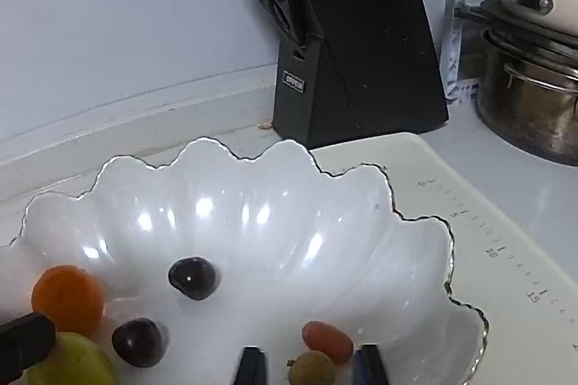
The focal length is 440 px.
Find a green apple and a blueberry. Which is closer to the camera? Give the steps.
Green apple: at (73, 384), depth ~ 18.1 cm
Blueberry: at (194, 276), depth ~ 25.8 cm
Compare the depths: 18.1 < 25.8
Closer to the camera: green apple
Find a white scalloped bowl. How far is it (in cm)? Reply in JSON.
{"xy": [300, 245], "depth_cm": 27.7}
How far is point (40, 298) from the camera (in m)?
0.223
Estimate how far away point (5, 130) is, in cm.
36.3
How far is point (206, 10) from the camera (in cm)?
38.6
